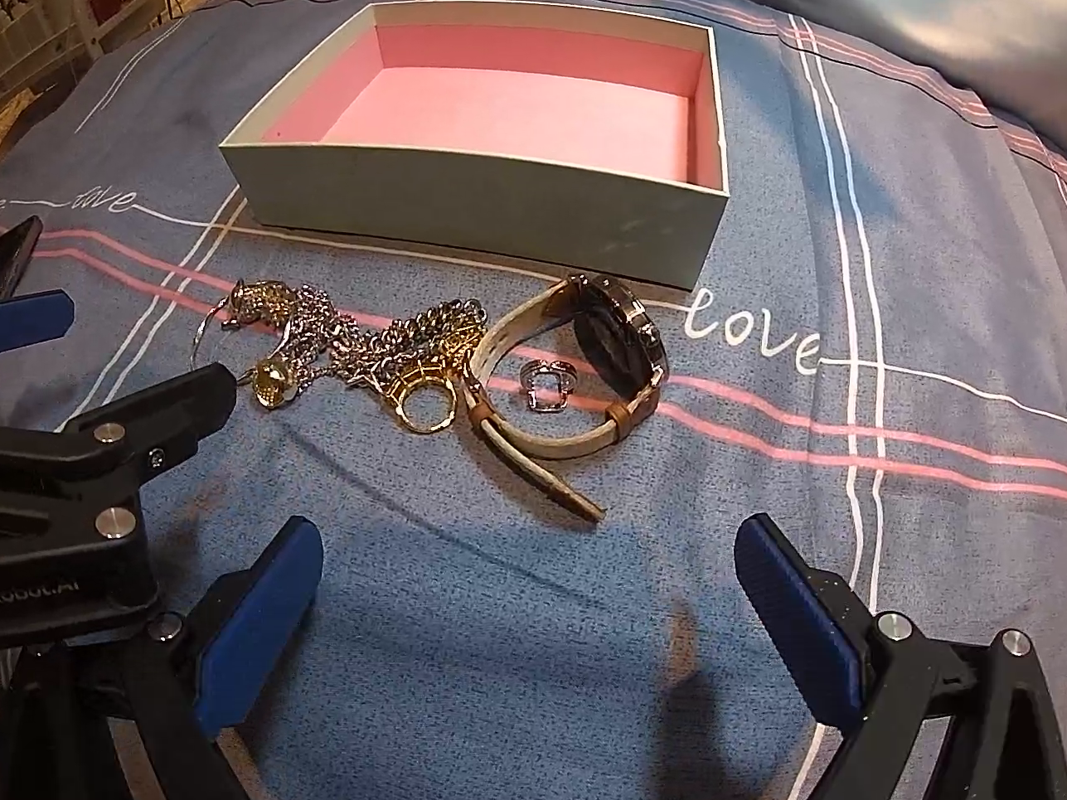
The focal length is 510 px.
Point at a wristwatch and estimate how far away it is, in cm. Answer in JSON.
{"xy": [619, 342], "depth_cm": 15.6}
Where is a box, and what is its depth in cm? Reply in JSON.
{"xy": [550, 133], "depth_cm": 23.6}
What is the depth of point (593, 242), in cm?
17.8
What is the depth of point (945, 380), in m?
0.17
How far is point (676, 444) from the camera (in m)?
0.16
